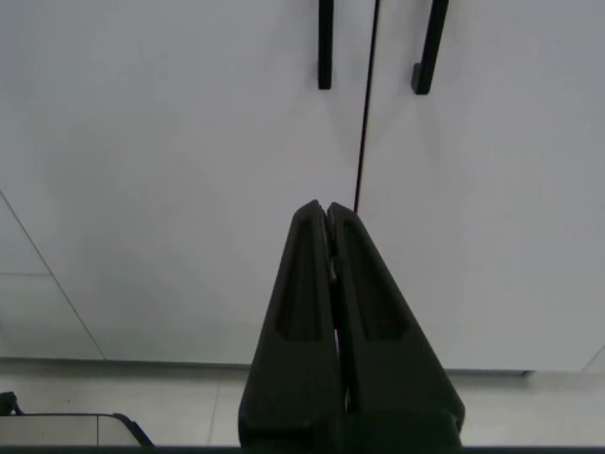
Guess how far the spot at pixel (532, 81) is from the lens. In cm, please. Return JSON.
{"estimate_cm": 32.2}

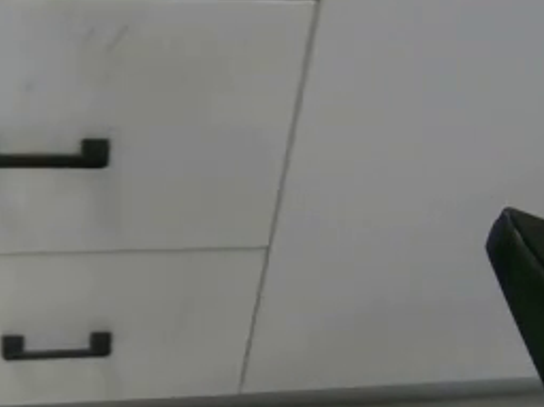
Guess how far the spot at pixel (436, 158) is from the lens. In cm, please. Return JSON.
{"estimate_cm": 55.9}

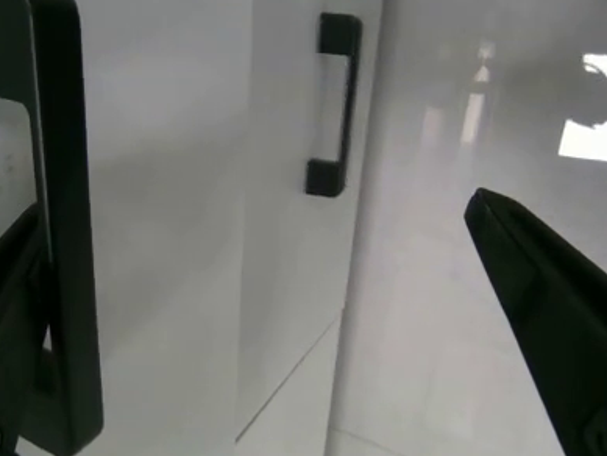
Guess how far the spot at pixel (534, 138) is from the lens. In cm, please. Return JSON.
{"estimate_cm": 41.1}

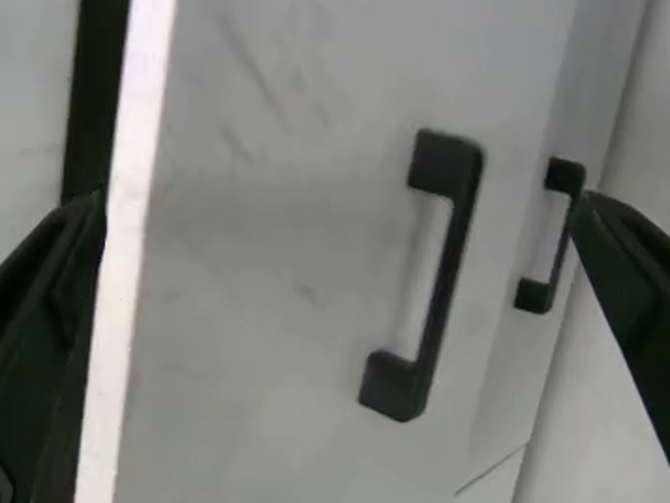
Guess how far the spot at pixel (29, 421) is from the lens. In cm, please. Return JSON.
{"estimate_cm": 8.8}

